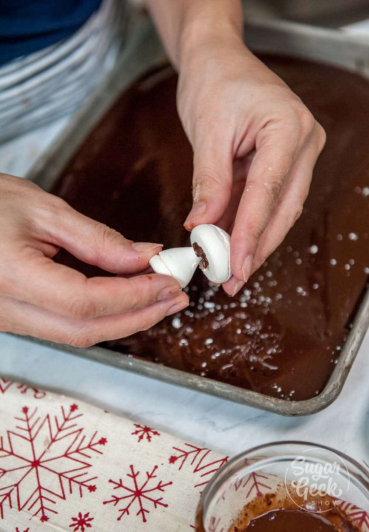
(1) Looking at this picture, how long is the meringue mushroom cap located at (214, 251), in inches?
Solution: 1.3
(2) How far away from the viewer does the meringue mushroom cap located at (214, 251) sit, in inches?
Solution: 15.5
